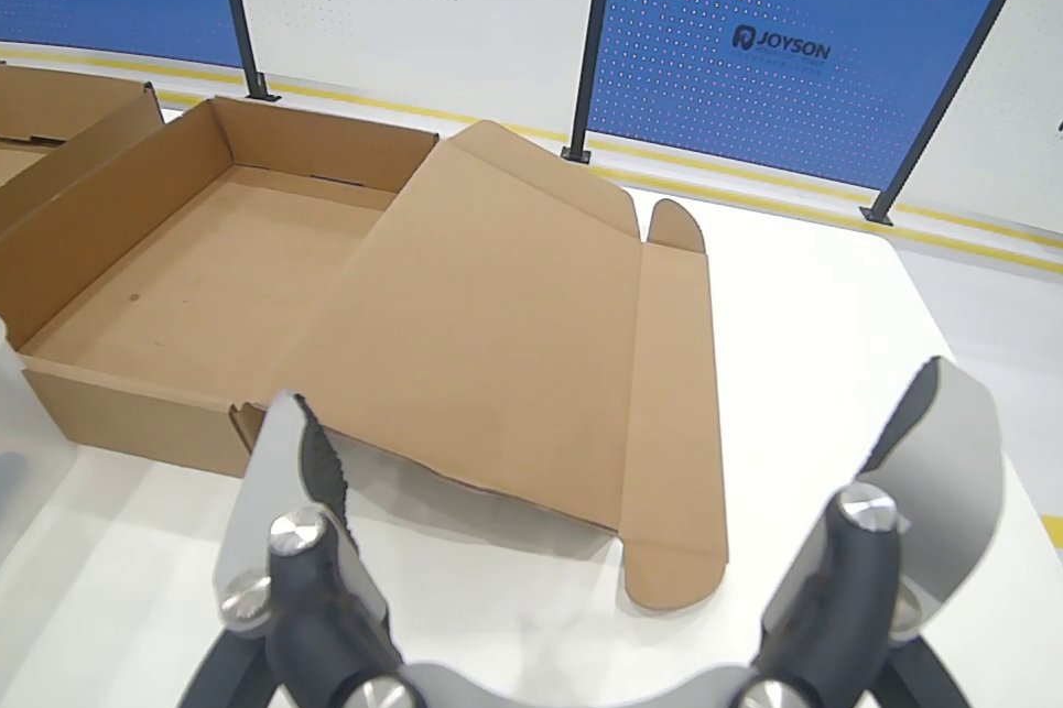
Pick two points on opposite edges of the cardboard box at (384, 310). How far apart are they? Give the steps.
Real size ≈ 48.6 cm
Endpoints: (39, 210), (717, 408)
Apparent size = √((717 − 39)² + (408 − 210)²) = 706 px
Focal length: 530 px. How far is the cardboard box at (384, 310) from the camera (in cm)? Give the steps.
Depth = focal length × real size ÷ apparent size = 530 × 48.6 ÷ 706 = 36.5 cm
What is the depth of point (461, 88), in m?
2.329
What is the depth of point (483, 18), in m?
2.115
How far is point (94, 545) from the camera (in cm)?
25.3
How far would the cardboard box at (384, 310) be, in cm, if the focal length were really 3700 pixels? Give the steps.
Depth = focal length × real size ÷ apparent size = 3700 × 48.6 ÷ 706 = 254.7 cm
